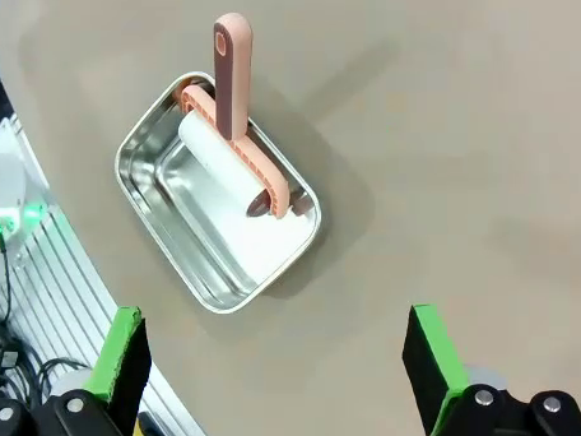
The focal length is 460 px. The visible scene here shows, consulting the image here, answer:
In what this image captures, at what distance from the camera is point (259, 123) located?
410 millimetres

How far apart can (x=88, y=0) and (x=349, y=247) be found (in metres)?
0.45

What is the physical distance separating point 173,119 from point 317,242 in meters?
0.17

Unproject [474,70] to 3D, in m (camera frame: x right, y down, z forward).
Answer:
(0.150, -0.118, 0.341)

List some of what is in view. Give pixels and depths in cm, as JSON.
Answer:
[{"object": "pan", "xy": [218, 217], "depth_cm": 41.9}]

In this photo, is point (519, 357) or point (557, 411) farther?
point (519, 357)

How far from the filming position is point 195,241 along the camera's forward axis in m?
0.41

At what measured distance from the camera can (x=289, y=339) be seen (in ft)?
1.28

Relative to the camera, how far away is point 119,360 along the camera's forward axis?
0.11 meters

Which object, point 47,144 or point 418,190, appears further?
point 47,144

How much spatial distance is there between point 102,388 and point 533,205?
12.78 inches

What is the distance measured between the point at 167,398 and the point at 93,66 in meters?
0.45

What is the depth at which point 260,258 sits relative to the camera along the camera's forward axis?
40.2 centimetres

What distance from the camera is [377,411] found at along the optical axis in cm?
35.7

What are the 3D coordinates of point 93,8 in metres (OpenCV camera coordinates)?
(-0.248, -0.263, 0.504)

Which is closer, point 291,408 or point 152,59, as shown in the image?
point 291,408

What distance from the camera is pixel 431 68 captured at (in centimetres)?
35.5

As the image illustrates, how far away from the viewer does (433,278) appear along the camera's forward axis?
348mm
